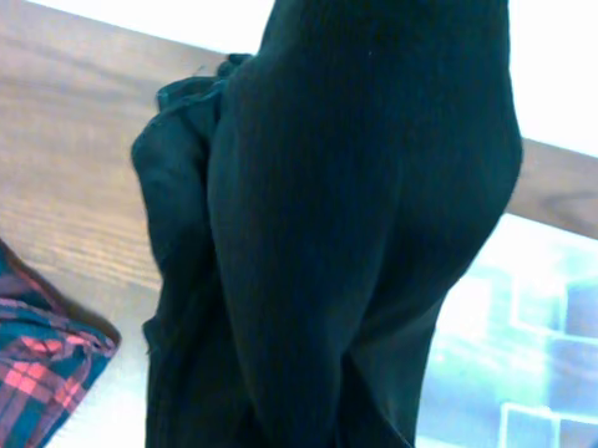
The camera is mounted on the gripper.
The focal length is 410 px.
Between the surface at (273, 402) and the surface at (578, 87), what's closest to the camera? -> The surface at (273, 402).
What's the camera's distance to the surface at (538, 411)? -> Roughly 51.1 cm.
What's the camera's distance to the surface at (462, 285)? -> Roughly 53.8 cm.
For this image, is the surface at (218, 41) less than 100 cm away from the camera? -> Yes.
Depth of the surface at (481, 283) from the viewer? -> Roughly 54.4 cm.
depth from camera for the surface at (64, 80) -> Roughly 54.4 cm.
